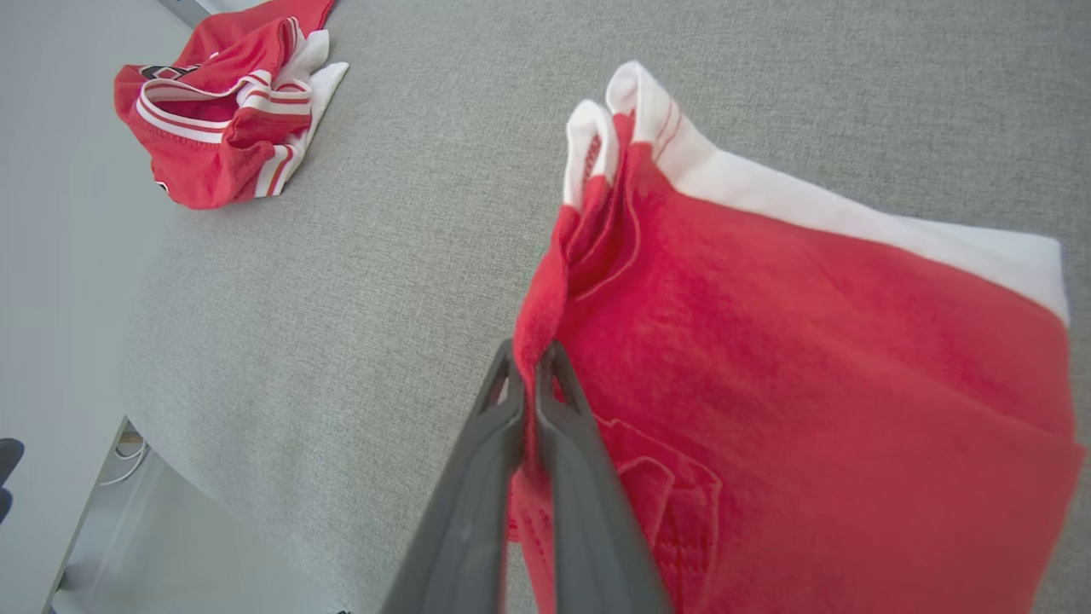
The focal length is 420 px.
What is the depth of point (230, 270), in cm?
30.0
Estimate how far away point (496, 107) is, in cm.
23.5
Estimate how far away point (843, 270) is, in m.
0.144
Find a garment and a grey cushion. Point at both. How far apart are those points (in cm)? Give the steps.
Garment: pixel (240, 141), depth ≈ 25.7 cm
Grey cushion: pixel (335, 291), depth ≈ 24.5 cm
Gap across the image ≈ 11.6 cm
Depth gap = 25.7 - 24.5 = 1.2 cm
Straight-line distance = sqrt(gap across the image^2 + depth gap^2) = sqrt(11.6^2 + 1.2^2) = 11.7 cm
